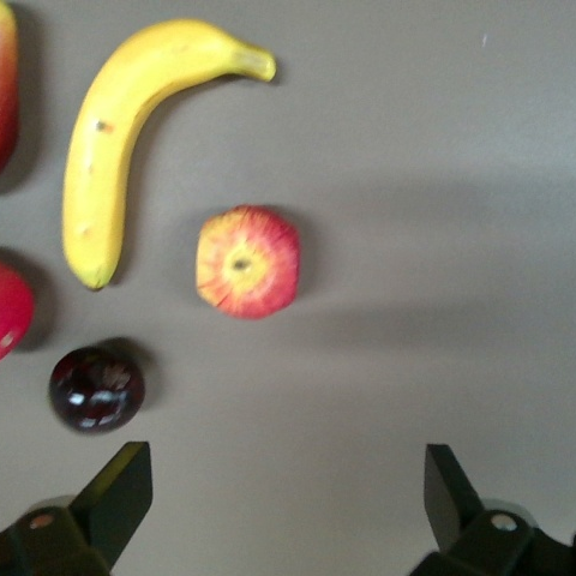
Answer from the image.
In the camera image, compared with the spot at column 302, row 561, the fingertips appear higher.
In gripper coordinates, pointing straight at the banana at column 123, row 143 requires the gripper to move up.
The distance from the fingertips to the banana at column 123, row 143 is 22 cm.
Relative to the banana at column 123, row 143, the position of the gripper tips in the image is lower.
